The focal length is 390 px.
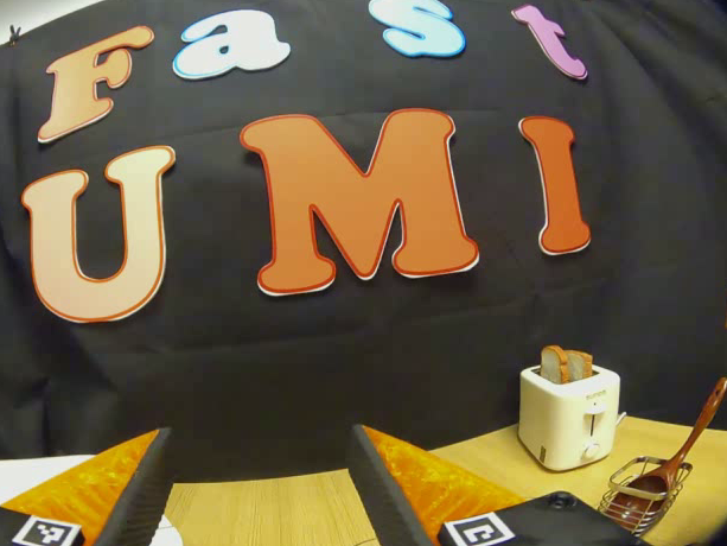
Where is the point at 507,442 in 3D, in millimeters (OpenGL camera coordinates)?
(252, -298, -532)

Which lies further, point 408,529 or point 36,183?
point 36,183

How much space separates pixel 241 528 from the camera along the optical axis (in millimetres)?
362

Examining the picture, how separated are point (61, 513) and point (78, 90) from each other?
744mm

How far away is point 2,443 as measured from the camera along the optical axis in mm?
371

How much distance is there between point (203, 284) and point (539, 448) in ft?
1.81

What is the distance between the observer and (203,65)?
1.576 feet

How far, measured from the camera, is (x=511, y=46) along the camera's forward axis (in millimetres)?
554

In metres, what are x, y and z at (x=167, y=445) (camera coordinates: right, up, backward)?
(-0.072, -0.079, -0.120)

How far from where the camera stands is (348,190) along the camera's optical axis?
1.513 ft

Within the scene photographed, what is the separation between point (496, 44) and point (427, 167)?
36.4 cm

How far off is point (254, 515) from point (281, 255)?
0.39 meters

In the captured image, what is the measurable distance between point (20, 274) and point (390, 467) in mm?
638

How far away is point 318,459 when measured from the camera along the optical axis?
467 millimetres

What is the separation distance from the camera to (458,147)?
49.4cm

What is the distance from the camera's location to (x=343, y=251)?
0.46 m

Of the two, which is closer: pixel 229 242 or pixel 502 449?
pixel 229 242

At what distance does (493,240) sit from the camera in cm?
49.2

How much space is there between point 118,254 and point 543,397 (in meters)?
0.63

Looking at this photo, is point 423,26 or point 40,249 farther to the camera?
point 423,26

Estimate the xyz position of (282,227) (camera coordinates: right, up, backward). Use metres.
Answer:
(-0.097, 0.063, -0.450)
